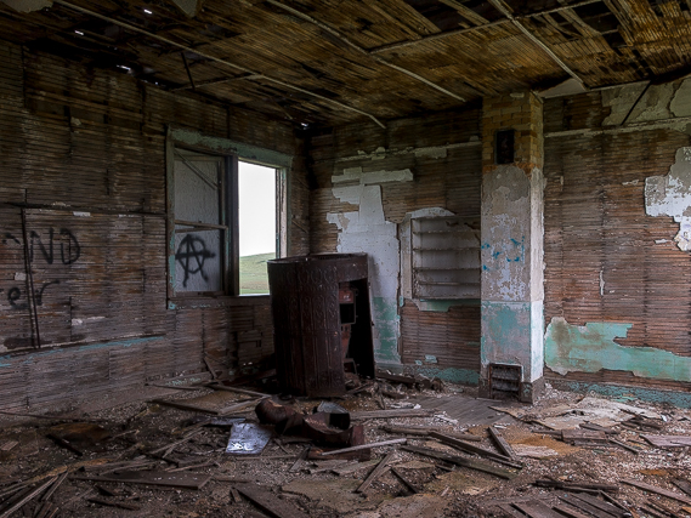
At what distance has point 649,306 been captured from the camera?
18.5 feet

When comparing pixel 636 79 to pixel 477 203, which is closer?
pixel 636 79

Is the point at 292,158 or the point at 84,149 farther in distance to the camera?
the point at 292,158

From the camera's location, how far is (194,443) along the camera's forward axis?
4325 mm

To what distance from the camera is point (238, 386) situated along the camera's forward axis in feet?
20.4

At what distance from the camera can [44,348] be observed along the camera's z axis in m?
4.93

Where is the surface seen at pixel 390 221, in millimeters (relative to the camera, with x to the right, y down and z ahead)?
(585, -490, 7121)

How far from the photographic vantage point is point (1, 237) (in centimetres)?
468

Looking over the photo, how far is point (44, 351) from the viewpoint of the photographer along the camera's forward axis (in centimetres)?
491

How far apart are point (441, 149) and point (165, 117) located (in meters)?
3.27

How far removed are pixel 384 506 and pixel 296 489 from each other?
59 cm

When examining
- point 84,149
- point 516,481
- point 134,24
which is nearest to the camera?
point 516,481

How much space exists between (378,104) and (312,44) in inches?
76.0

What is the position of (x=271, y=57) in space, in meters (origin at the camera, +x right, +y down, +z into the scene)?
(-0.68, -1.85, 5.02)

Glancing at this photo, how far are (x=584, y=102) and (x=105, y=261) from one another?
17.3 feet

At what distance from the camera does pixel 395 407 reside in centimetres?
551

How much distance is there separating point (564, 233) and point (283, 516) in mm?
4370

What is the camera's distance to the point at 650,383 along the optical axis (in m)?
5.66

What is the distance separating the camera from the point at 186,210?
6.40 metres

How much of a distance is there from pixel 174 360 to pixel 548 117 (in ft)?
16.3

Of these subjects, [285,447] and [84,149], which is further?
[84,149]

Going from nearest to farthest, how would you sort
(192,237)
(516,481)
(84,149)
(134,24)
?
(516,481) → (134,24) → (84,149) → (192,237)

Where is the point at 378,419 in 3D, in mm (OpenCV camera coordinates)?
(304, 1488, 5076)
